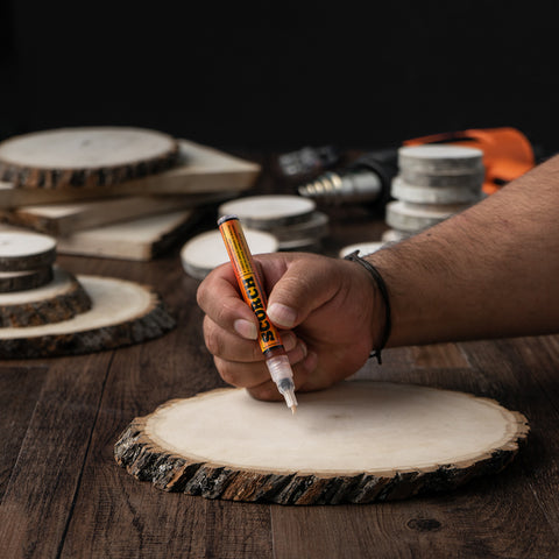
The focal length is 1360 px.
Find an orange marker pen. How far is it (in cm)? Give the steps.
Pixel: (257, 306)
Edge pixels: (225, 216), (292, 411)
Span in pixels = √((292 - 225)² + (411 - 216)²) = 206 px
Actual span ≈ 13.1 cm
Depth = focal length × actual span / span in pixels = 1360 × 13.1 / 206 = 86.5 cm
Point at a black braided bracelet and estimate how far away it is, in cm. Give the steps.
Pixel: (383, 296)
Edge pixels: (358, 250), (381, 363)
Span in pixels = √((381 - 358)² + (363 - 250)²) = 115 px
Actual span ≈ 8.0 cm
Depth = focal length × actual span / span in pixels = 1360 × 8.0 / 115 = 94.6 cm
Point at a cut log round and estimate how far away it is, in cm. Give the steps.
Pixel: (320, 444)
Edge pixels: (114, 451), (526, 433)
Span in pixels = √((526 - 114)² + (451 - 433)²) = 412 px
Actual span ≈ 24.7 cm
Depth = focal length × actual span / span in pixels = 1360 × 24.7 / 412 = 81.5 cm
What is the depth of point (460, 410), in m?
0.859
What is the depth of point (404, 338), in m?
0.934
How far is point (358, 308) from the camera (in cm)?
89.4
